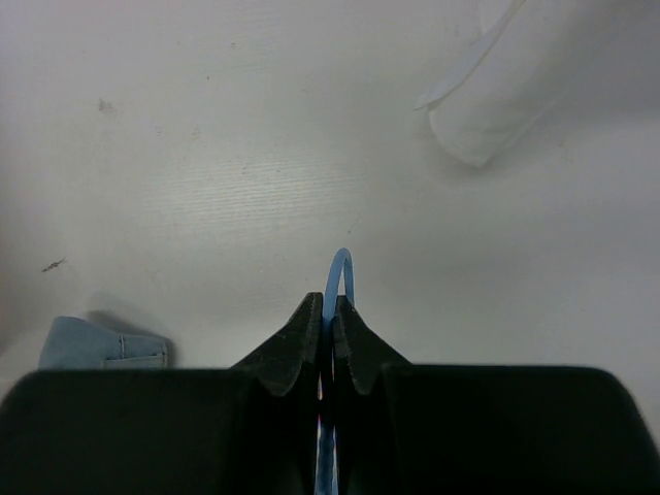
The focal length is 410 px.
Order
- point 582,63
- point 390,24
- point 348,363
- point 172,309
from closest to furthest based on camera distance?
1. point 348,363
2. point 582,63
3. point 390,24
4. point 172,309

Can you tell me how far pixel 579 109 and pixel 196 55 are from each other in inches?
14.79

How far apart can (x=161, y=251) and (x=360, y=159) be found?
222 millimetres

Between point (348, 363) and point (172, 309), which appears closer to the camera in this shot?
point (348, 363)

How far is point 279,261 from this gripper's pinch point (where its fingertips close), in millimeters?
264

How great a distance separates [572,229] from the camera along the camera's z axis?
39.3 cm

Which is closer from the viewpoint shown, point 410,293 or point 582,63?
point 582,63

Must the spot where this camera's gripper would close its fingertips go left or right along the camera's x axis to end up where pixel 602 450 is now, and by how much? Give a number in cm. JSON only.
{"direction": "right", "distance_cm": 2.3}

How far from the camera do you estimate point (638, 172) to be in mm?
386

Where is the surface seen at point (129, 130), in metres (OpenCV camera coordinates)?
(-0.201, -0.117, 0.408)

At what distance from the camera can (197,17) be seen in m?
0.397

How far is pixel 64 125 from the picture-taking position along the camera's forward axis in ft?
1.346

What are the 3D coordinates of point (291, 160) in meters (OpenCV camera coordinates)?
(-0.036, -0.085, 0.402)

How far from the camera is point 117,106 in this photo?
0.407 metres

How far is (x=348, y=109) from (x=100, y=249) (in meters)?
0.290

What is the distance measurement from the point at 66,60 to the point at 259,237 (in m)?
0.266

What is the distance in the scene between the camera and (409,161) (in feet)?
1.299

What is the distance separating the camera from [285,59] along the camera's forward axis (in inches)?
15.57

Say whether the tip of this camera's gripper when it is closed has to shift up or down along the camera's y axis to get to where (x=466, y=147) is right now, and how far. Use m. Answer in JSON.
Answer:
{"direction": "up", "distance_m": 0.086}

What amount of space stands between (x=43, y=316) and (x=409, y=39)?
46.9 cm

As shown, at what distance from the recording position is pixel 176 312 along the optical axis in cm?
41.8

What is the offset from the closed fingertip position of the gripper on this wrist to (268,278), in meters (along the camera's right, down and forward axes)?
(-0.057, 0.014, 0.262)

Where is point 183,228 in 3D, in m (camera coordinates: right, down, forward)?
(-0.147, -0.018, 0.412)

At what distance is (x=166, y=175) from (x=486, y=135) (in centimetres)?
30.4

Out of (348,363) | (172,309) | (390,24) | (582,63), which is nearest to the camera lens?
(348,363)

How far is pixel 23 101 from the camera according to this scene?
41.0 cm

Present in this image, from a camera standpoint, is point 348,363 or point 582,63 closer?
point 348,363
